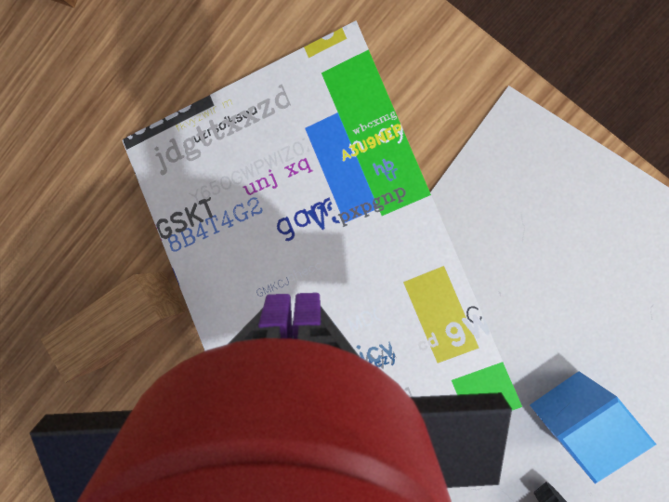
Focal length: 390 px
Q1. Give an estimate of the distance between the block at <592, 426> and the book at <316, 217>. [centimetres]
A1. Approximately 15.7 centimeters

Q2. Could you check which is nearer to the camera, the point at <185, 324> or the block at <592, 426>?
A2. The block at <592, 426>

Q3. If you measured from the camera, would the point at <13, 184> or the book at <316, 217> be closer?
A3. The book at <316, 217>

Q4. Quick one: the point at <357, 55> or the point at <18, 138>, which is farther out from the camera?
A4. The point at <18, 138>

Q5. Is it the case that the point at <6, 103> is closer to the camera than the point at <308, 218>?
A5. No

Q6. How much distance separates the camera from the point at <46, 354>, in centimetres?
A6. Approximately 25.4 centimeters

